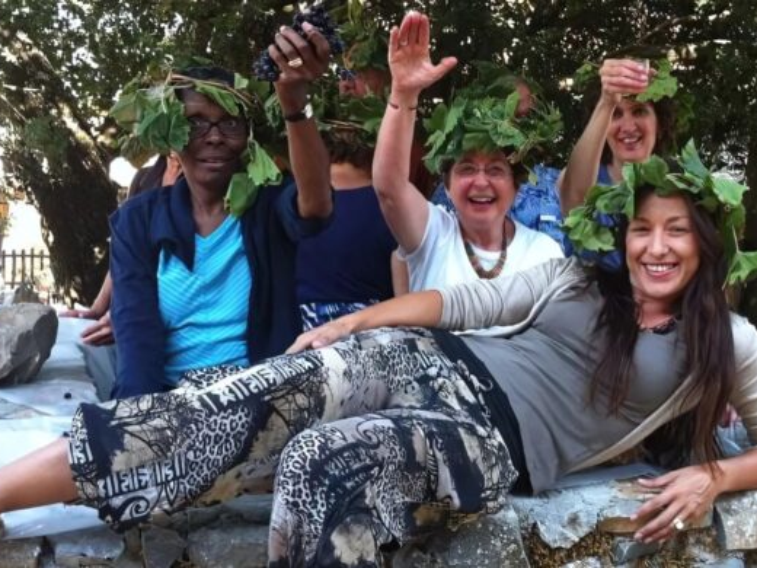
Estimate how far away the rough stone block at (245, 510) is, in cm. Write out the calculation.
Opposite edges: (224, 506), (272, 506)
True size ≈ 12.4 cm
Size in the image = 272 − 224 = 48 px
Focal length ≈ 940 px
Distance = focal length × true size ÷ size in the image = 940 × 12.4 ÷ 48 = 242.8 cm
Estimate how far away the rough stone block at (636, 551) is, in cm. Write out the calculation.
Opposite edges: (613, 561), (659, 544)
True size ≈ 13.7 cm
Size in the image = √((659 − 613)² + (561 − 544)²) = 49 px
Distance = focal length × true size ÷ size in the image = 940 × 13.7 ÷ 49 = 262.8 cm
